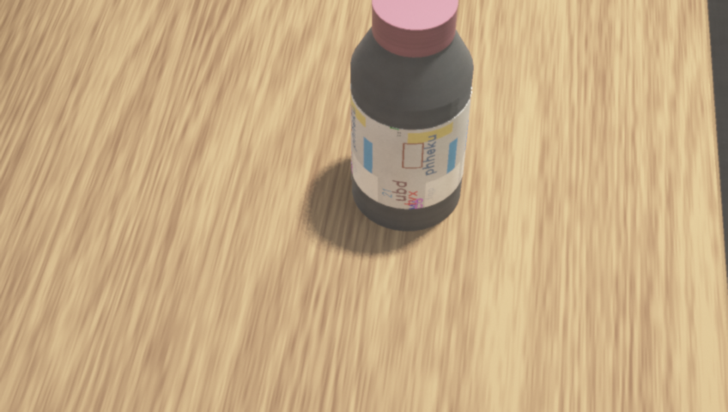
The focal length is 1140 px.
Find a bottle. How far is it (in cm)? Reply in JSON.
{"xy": [409, 113], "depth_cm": 40.8}
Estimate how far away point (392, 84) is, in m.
0.404
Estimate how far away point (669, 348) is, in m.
0.429
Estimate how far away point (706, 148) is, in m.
0.491
